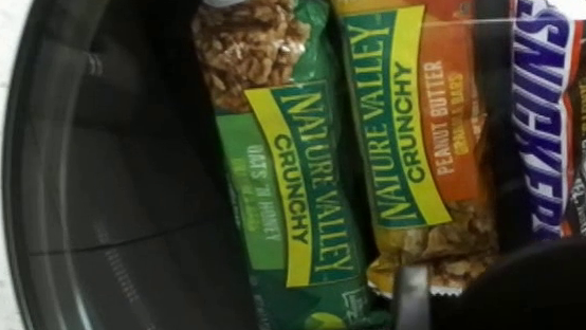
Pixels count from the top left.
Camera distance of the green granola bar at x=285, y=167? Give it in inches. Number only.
9.6
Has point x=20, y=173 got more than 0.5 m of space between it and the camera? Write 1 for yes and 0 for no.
0
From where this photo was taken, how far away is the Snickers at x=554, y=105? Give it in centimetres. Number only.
21.4
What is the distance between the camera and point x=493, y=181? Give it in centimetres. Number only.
23.9
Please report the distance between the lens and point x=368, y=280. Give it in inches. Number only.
10.1
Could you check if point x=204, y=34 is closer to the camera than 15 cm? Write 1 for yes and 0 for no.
0
